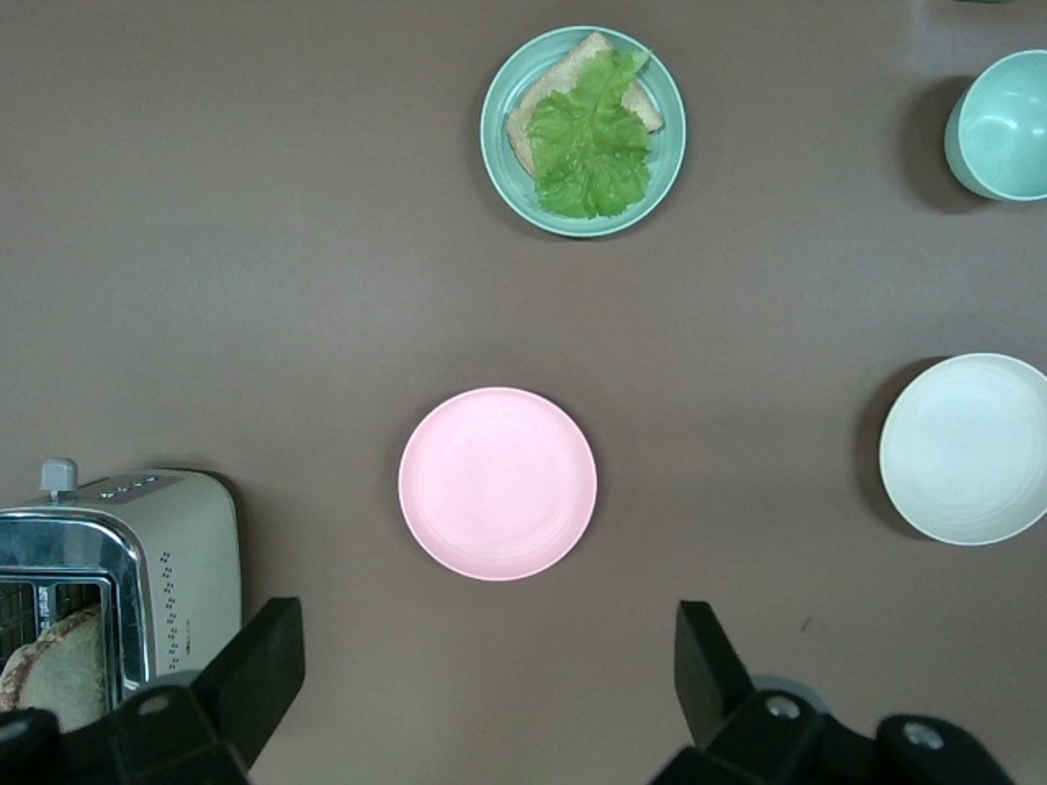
Is the pink plate at pixel (496,466) thinner than 100 mm across? Write 1 for yes and 0 for no.
=> 0
If the robot picked up the blue plate at pixel (535,56), would it need to carry it left or right to reach the toaster?
=> Left.
With the toaster as the goal, is the required motion of the pink plate at pixel (496,466) to the left or to the right in the image?
=> Left.
Determine whether the blue plate at pixel (535,56) is down or up from the toaster in the image.
=> Up.
